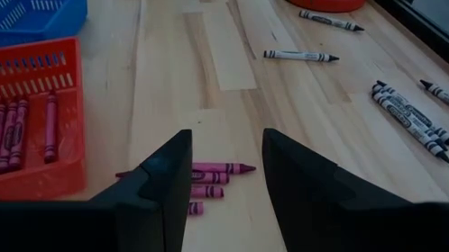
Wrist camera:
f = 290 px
Query: Tell me whether the hand should shift up or down, as the wrist camera sees it, to point at the blue basket located at [29, 10].
1. down
2. up
Result: 2.
Query: Give me the side offset to the grey crayon located at [306, 13], measured from the fingertips.
1. left by 147 mm
2. right by 147 mm
Result: 2.
Query: What's the approach distance from the fingertips to the blue basket located at [29, 10]?
1. 710 mm
2. 79 mm
3. 165 mm
4. 342 mm
Result: 4.
Query: relative position of the red-brown crayon located at [50, 148] wrt fingertips in gripper coords
1. left by 140 mm, down by 78 mm, forward by 122 mm
2. right by 140 mm, down by 78 mm, forward by 122 mm
3. left by 140 mm, up by 78 mm, forward by 122 mm
4. right by 140 mm, up by 78 mm, forward by 122 mm
Result: 1.
Query: Do we move right or left to line up with the blue basket located at [29, 10]?
1. right
2. left
Result: 2.
Query: how much further forward from the gripper tips to the grey crayon located at [306, 13]
1. 196 mm
2. 108 mm
3. 60 mm
4. 355 mm
Result: 4.
Query: How far should the fingers shift up or down, in the wrist frame, to be in line with the grey crayon located at [306, 13]?
Result: Up by 11 mm
